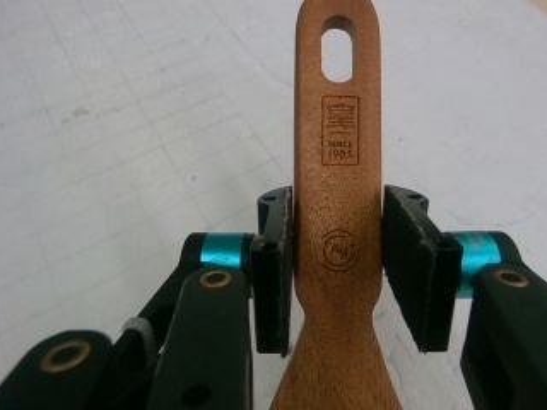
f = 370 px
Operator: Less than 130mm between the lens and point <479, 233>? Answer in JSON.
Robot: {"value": true}
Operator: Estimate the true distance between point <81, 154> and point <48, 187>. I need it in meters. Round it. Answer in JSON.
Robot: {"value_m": 0.02}
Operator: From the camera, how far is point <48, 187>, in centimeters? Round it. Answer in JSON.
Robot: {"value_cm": 20}
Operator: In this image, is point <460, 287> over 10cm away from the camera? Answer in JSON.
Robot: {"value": false}
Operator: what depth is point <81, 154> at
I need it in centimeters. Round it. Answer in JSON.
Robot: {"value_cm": 21}
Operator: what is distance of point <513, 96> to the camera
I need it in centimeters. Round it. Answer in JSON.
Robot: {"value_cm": 23}
